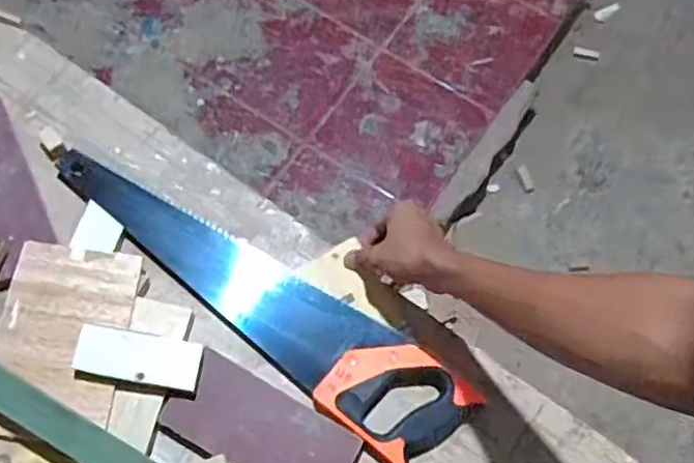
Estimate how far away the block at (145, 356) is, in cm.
68.6
